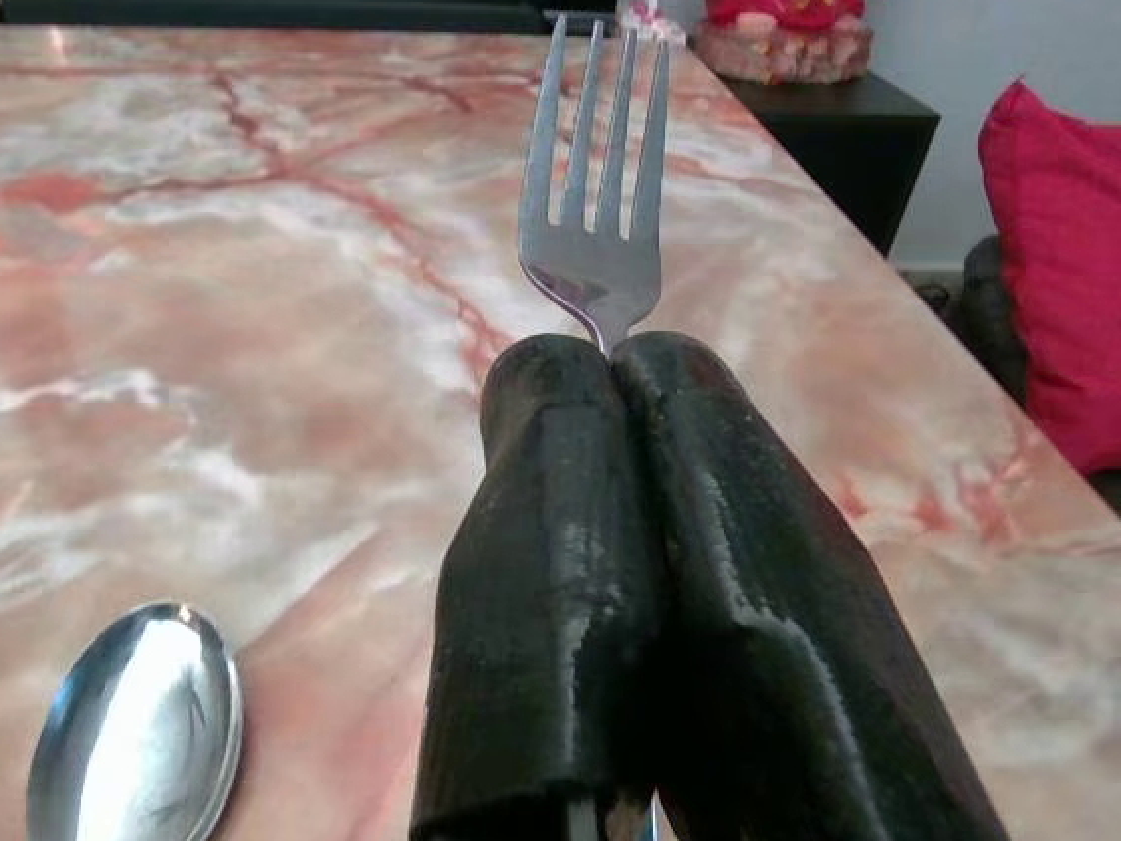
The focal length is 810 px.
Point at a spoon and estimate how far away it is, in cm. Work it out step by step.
Location: (135, 758)
Endpoints: (44, 723), (241, 723)
Apparent size = 241 - 44 = 197 px
Physical size ~ 3.9 cm
Distance = focal length * physical size / apparent size = 810 * 3.9 / 197 = 16.0 cm
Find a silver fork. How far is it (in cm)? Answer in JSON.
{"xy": [602, 272], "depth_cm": 12.1}
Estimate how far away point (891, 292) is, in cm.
34.8
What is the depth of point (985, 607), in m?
0.213
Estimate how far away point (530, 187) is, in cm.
13.4
